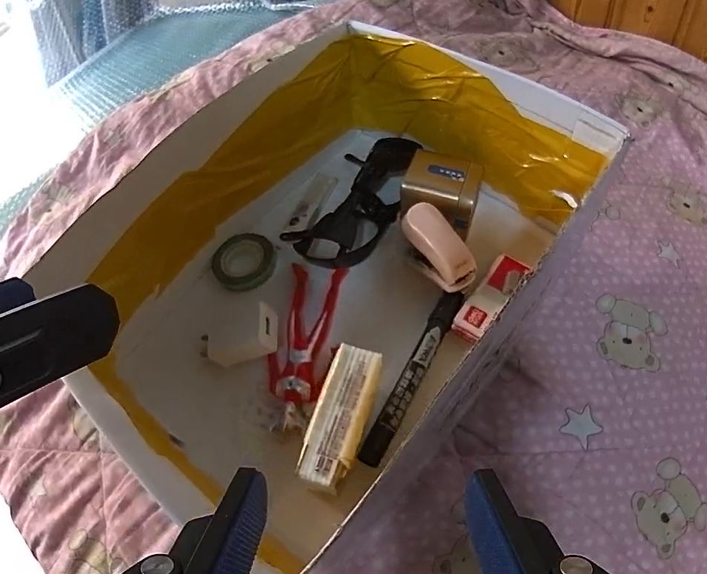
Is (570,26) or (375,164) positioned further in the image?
(570,26)

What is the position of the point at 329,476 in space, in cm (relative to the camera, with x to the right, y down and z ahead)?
(-1.2, 9.1, 20.6)

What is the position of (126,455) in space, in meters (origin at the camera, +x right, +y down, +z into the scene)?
(-0.091, 0.064, 0.156)

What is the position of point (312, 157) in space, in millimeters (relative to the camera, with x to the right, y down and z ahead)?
(-35, -113, 383)

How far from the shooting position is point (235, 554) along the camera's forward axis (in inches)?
3.24

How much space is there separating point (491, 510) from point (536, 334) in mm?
225

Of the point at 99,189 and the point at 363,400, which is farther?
the point at 99,189

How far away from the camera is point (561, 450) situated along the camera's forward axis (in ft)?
0.82

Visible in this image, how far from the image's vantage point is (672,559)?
0.656ft

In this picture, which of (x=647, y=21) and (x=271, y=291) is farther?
(x=647, y=21)

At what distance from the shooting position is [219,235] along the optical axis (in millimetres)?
340

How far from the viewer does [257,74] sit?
288 mm

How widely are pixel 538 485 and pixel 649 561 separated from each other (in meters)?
0.10

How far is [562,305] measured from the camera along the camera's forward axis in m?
0.31

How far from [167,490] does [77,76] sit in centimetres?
78.6

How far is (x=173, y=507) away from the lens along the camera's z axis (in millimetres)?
144

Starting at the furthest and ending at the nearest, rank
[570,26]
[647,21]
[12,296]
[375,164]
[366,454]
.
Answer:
[570,26], [647,21], [375,164], [366,454], [12,296]

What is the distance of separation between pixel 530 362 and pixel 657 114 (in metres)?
0.35

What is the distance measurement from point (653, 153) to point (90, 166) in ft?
1.99

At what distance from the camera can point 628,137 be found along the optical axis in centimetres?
22.7

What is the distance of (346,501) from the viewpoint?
0.807ft

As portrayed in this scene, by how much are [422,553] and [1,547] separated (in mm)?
337

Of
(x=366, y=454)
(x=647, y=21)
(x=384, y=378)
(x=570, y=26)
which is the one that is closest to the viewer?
(x=366, y=454)
